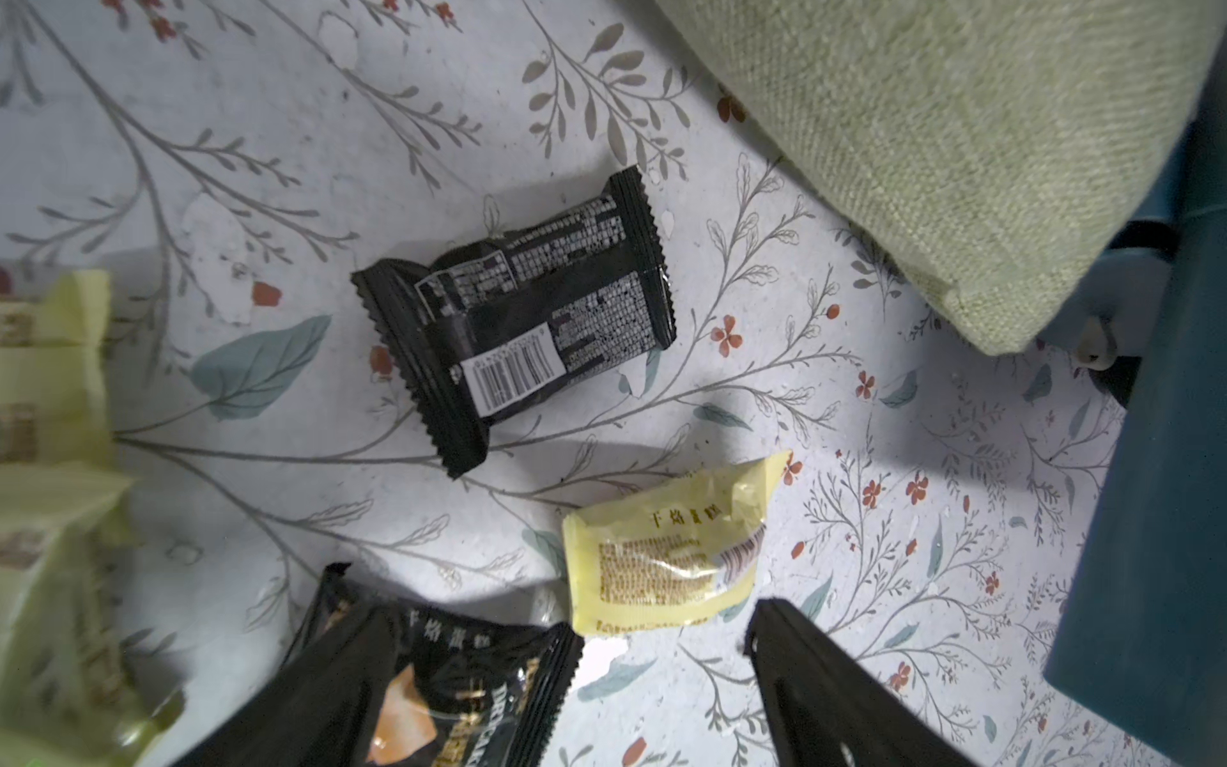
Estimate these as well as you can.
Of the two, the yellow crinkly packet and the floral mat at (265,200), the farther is the yellow crinkly packet.
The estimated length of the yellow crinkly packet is 62 millimetres.
